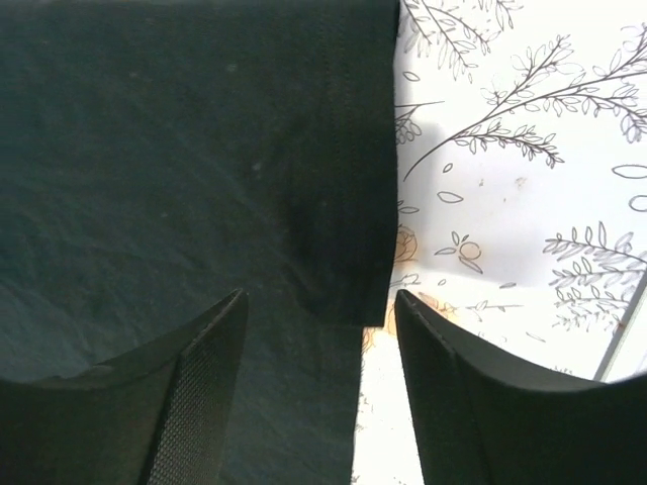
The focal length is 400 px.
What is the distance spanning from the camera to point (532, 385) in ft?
0.209

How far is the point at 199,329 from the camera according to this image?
4.03 inches

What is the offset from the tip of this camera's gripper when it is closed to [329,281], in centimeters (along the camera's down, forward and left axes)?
(-0.3, 3.3, -0.4)

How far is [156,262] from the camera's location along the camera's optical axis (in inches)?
8.60

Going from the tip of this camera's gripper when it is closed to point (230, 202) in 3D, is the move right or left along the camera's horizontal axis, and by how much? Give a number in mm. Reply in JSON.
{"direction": "left", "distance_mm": 40}

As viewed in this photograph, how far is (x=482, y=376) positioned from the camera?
0.072 meters

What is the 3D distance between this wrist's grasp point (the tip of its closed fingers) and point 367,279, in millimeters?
34

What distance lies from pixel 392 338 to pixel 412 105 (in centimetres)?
10.6

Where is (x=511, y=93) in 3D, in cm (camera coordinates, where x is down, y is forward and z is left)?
(-4.8, 12.4, -5.9)

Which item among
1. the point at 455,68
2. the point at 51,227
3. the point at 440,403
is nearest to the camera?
the point at 440,403

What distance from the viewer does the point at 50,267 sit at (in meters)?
0.258

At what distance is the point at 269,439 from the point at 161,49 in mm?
236

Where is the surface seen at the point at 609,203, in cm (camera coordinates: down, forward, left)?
(-1.4, 12.8, -9.3)

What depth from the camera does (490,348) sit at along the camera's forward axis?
9.2 centimetres

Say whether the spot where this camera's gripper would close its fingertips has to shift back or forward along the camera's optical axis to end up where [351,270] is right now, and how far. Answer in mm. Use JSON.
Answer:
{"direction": "forward", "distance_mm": 26}

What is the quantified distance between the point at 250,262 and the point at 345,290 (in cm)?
4.8

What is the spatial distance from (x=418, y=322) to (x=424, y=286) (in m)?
0.057

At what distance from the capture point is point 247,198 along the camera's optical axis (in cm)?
17.4

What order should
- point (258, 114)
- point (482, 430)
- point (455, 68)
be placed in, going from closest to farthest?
point (482, 430) < point (455, 68) < point (258, 114)

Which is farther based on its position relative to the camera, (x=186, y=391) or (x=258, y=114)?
(x=258, y=114)

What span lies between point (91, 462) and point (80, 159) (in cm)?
18.7

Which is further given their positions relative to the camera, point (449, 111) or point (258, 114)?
point (258, 114)

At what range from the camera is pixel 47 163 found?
0.694 ft

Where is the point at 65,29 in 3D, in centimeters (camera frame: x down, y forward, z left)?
(-9.3, 16.8, 11.1)

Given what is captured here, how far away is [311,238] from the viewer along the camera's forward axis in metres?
0.173

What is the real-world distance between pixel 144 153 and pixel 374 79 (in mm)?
114

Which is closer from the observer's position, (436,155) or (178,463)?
(178,463)
